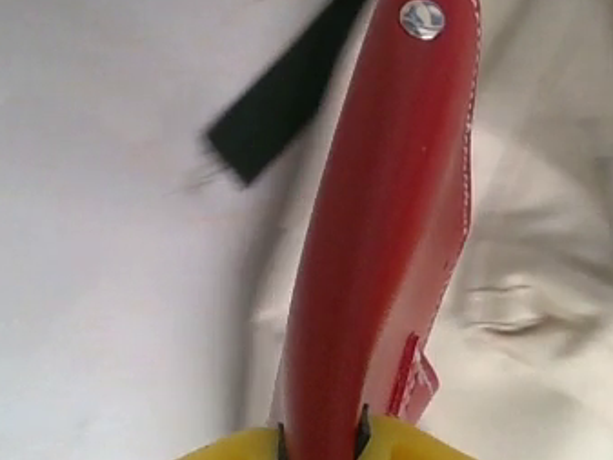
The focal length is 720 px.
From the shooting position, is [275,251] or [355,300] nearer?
[355,300]

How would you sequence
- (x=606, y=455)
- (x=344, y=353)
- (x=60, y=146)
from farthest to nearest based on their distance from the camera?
(x=606, y=455), (x=60, y=146), (x=344, y=353)

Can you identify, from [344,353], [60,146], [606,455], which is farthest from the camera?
[606,455]

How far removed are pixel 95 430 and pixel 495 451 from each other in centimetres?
14.8

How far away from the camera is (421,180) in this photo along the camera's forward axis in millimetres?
98

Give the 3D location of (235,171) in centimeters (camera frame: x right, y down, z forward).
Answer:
(-2.4, -2.0, 24.2)

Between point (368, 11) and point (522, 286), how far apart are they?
0.372ft

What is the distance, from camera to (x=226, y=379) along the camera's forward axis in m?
0.248

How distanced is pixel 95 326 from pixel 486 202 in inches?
5.47

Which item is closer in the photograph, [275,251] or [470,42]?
[470,42]

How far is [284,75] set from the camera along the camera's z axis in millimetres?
249

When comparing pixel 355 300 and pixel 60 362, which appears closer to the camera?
pixel 355 300

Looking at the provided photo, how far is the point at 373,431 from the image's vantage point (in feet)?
0.290

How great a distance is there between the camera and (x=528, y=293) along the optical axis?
0.255 metres

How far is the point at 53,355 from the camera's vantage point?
0.213 metres

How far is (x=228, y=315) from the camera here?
246mm

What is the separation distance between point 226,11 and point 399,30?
143 mm

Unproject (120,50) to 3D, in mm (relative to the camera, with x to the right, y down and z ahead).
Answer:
(-57, -55, 215)

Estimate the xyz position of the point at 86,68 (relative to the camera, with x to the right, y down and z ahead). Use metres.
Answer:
(-0.065, -0.048, 0.210)

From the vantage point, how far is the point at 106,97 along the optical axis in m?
0.214

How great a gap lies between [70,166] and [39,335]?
50 millimetres

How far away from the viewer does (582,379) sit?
0.899 ft

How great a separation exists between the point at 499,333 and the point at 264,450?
19.4 cm
